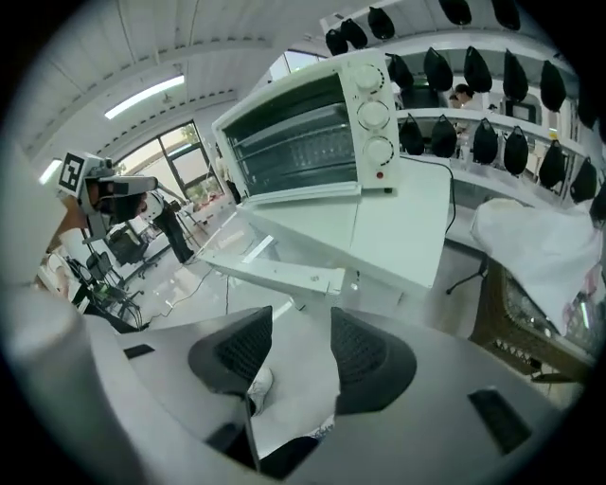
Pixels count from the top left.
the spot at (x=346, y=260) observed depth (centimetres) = 19
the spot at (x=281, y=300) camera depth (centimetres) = 106
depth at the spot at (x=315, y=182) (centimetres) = 35
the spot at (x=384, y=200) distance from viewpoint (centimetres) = 25
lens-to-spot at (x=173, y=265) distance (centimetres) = 200
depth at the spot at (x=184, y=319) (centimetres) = 112
